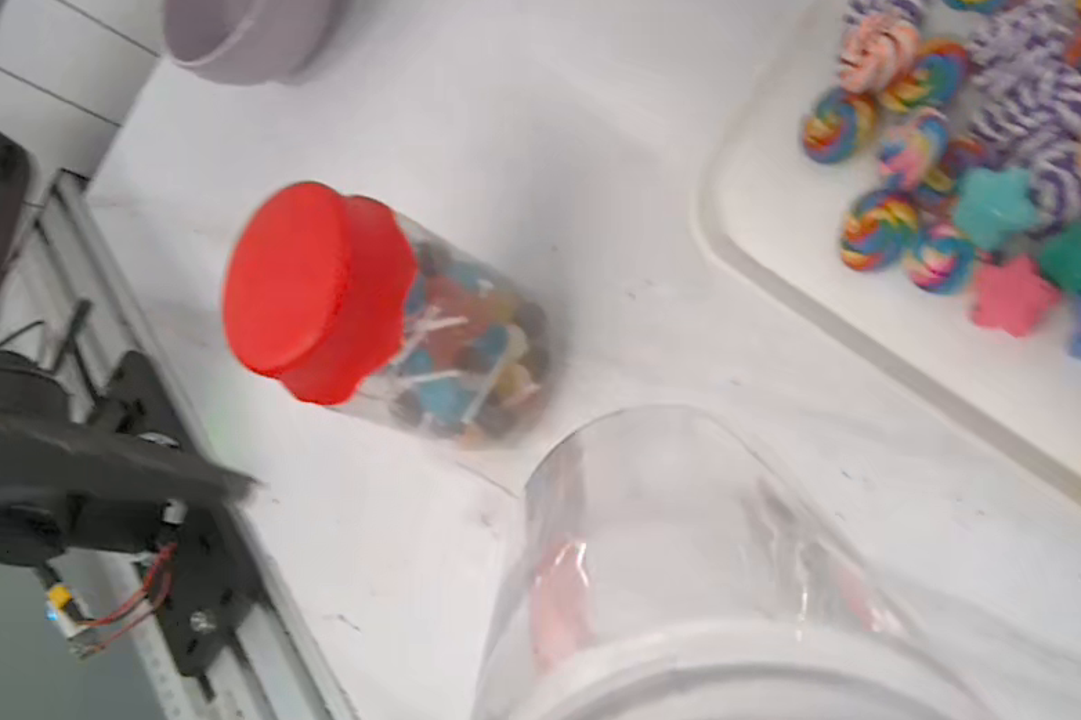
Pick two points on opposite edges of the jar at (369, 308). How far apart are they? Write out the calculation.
Real span ≈ 13.3 cm
Edges: (229, 267), (548, 362)
Span in the image = √((548 − 229)² + (362 − 267)²) = 333 px
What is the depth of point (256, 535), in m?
0.494
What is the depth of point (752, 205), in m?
0.351
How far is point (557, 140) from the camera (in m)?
0.420
